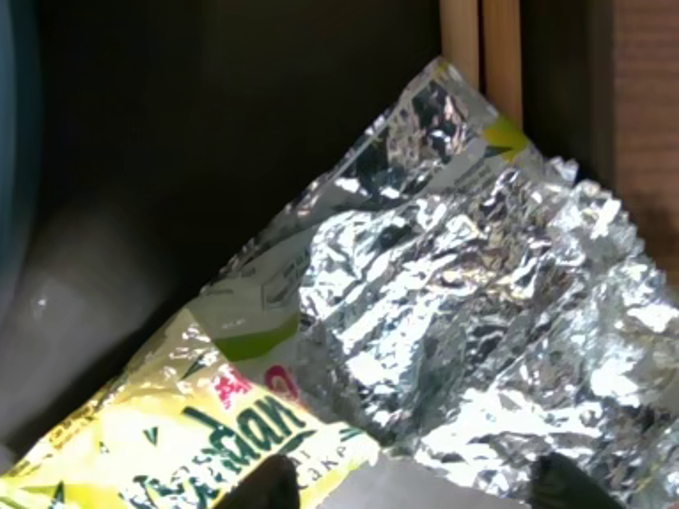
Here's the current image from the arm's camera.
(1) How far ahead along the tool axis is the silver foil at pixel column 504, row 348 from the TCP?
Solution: 0.022 m along the approach axis.
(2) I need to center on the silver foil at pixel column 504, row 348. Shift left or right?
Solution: That's right.
